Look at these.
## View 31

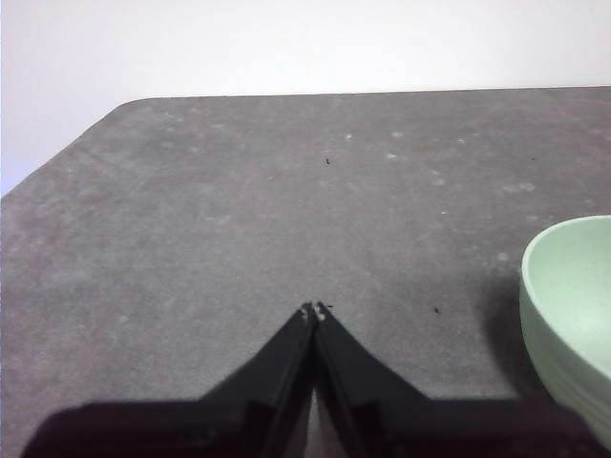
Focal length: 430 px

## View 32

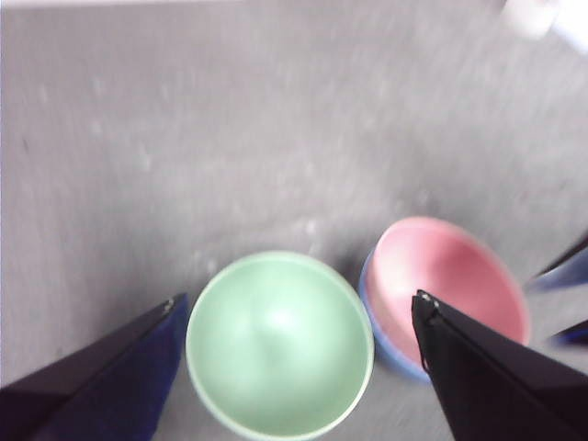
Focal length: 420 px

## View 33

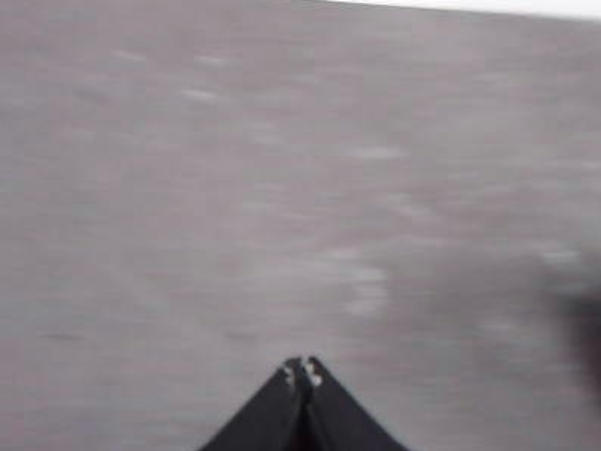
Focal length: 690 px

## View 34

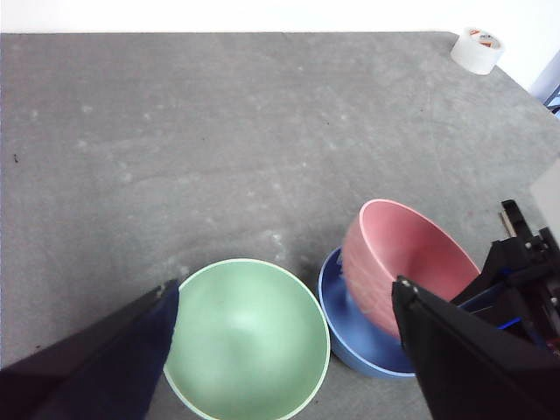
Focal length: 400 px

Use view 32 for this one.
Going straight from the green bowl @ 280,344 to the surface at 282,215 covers 0.157 m.
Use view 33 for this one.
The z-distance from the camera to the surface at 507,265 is 0.387 m.
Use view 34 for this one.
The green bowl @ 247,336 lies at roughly 0.422 m from the camera.
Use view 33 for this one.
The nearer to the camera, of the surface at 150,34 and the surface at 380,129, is the surface at 380,129.
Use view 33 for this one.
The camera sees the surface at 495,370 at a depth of 0.312 m.
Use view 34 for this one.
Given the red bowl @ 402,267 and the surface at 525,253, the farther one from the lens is the red bowl @ 402,267.
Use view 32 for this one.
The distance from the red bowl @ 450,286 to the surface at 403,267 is 0.050 m.
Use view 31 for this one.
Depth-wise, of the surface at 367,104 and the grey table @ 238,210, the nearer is the grey table @ 238,210.
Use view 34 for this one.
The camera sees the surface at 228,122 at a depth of 0.639 m.
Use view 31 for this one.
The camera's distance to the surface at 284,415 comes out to 0.084 m.
